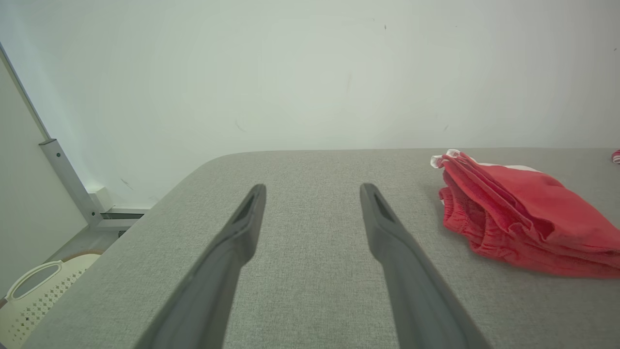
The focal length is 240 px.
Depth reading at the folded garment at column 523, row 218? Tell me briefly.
Roughly 192 mm.
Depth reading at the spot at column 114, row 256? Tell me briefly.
Roughly 289 mm.
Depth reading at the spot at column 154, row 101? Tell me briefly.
Roughly 678 mm.
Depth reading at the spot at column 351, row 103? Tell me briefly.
Roughly 628 mm.
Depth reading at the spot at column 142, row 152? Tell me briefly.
Roughly 759 mm.
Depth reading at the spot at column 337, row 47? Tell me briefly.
Roughly 572 mm.
